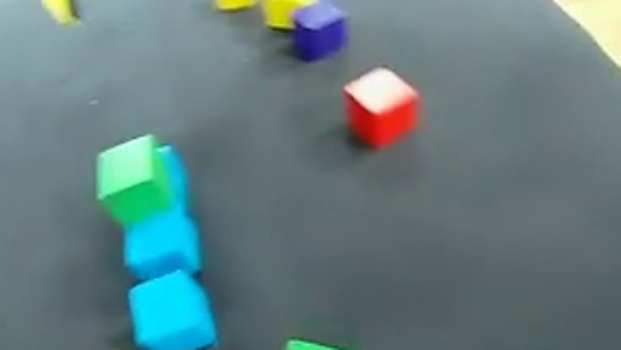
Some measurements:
Question: If the two objects switched spots, which would shift left in the camera's view, the red cube at pixel (381,101) or the blue cube at pixel (172,318)?
A) the blue cube
B) the red cube
Answer: B

Question: Scanning the photo from right to left, which object comes up first: the red cube at pixel (381,101) or the blue cube at pixel (172,318)?
A) the red cube
B) the blue cube
Answer: A

